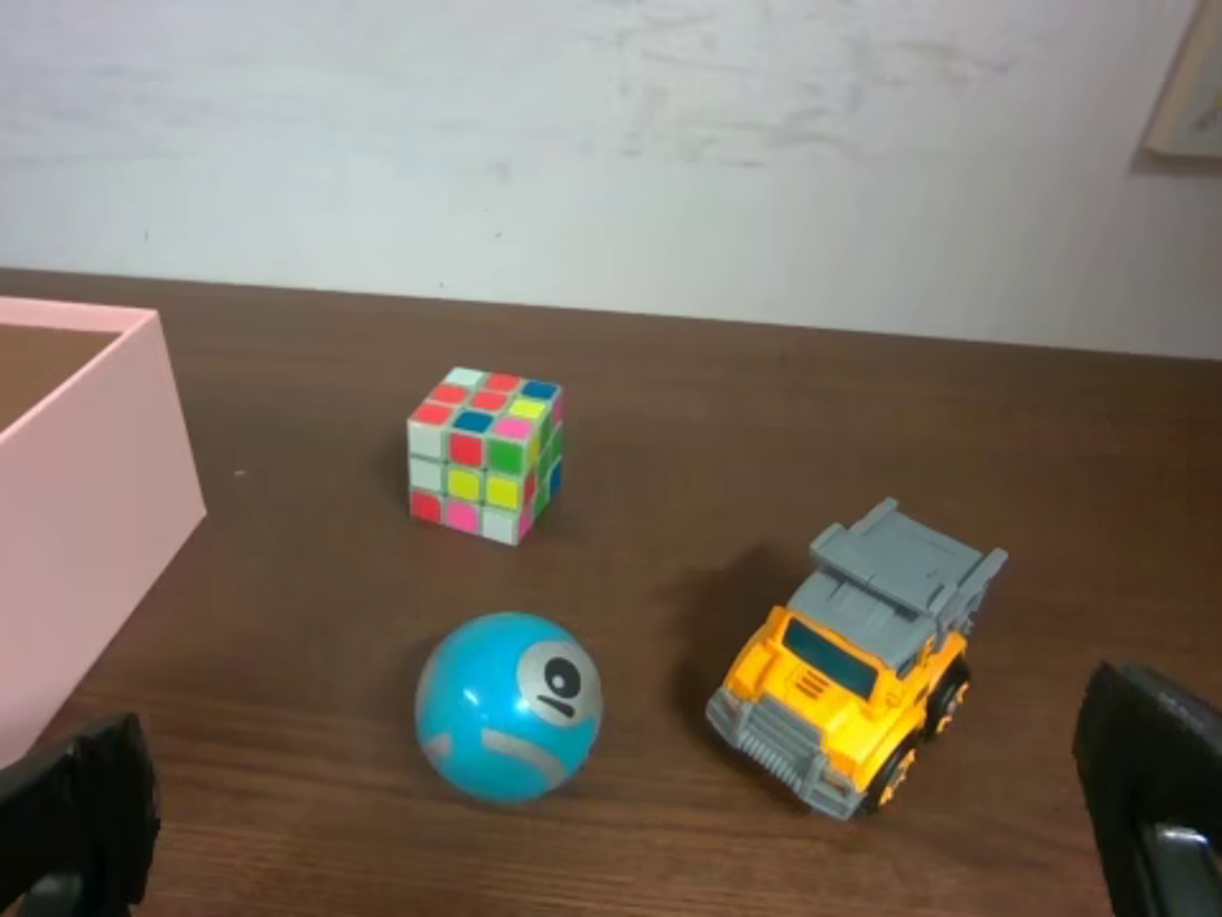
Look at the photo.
Operator: Suppose the image is mirrored across its vertical midline. Is the yellow toy truck then left or right of centre?
Robot: left
Operator: If the arm picks up objects in order from the left of the image to the right, which does it grab first, the yellow toy truck or the colour cube near (487, 457)?
Robot: the colour cube
Operator: First claim: the colour cube near (487, 457) is closer to the camera than the blue ball. Second claim: the blue ball is closer to the camera than the colour cube near (487, 457). Which should be rejected, the first claim or the second claim?
Robot: the first claim
Operator: After turning the picture upside down, would the colour cube near (487, 457) end up nearer the bottom edge than the yellow toy truck?
Robot: yes
